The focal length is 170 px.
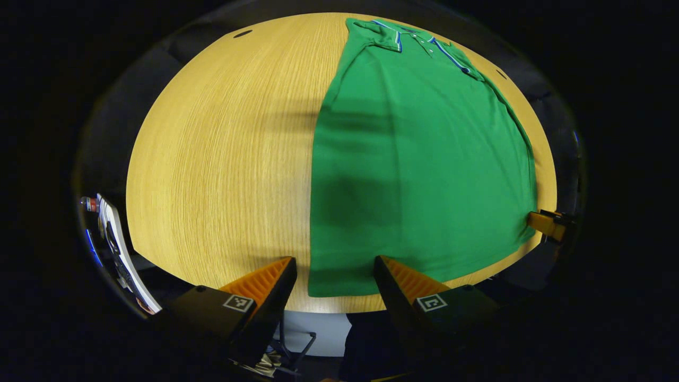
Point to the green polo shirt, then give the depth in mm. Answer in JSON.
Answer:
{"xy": [419, 174], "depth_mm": 142}

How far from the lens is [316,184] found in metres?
0.138

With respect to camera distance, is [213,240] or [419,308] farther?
[213,240]

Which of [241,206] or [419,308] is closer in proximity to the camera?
[419,308]

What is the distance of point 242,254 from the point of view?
0.437ft

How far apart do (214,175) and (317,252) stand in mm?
130

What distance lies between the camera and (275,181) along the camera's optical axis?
0.454 feet

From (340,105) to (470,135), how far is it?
0.160m

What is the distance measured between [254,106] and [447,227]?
242mm

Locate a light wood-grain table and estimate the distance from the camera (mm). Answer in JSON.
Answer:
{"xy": [222, 158], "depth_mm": 136}

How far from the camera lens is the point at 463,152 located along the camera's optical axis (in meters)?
0.146

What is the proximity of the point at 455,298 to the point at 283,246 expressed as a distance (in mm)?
136

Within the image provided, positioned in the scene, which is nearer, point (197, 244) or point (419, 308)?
point (419, 308)

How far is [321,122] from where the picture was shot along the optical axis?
141 mm

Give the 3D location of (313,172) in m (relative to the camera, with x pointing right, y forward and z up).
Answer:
(-0.020, 0.138, 0.021)

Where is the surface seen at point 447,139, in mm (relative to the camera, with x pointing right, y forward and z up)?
(118, 146, 68)

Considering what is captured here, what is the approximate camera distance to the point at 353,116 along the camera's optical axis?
14.2 centimetres

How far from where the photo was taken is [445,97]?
0.150m

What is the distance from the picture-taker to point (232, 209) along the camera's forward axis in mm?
134
